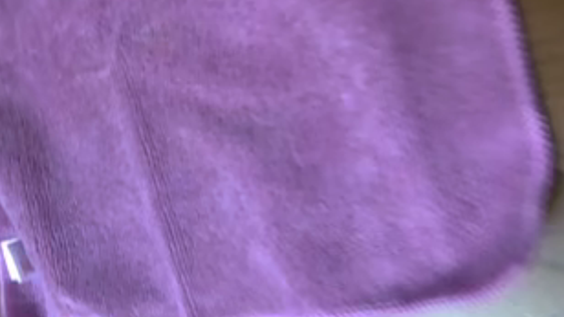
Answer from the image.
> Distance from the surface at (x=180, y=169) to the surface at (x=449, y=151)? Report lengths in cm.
11.8 centimetres
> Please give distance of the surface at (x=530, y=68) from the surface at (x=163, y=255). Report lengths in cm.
17.2 centimetres
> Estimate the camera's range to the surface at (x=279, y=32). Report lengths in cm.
22.6 centimetres
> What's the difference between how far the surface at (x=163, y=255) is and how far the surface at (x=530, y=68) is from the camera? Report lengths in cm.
9.0 centimetres
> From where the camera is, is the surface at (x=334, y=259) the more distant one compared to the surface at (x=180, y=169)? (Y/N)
N
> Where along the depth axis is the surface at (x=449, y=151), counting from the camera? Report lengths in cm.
19.4 centimetres
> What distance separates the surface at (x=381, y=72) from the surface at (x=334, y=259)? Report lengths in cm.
7.1 centimetres
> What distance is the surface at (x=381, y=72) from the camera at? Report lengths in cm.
20.5 centimetres
